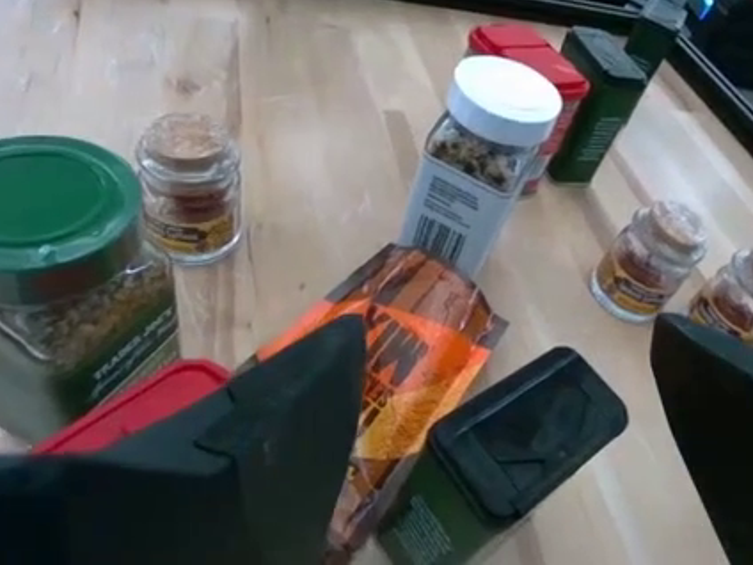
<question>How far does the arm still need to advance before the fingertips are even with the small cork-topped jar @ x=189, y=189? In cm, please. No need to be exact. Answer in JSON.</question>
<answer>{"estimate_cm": 13}</answer>
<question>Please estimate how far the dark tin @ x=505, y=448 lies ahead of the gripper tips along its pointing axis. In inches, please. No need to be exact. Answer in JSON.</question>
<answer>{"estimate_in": 1}</answer>
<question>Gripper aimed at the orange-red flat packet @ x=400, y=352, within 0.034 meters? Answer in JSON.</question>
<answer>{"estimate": false}</answer>
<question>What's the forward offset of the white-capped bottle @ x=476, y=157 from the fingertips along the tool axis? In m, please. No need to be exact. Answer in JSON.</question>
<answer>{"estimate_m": 0.13}</answer>
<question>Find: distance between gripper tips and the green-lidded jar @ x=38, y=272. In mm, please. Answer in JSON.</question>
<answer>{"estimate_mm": 101}</answer>
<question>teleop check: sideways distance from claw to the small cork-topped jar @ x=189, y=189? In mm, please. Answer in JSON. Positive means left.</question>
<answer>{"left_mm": 119}</answer>
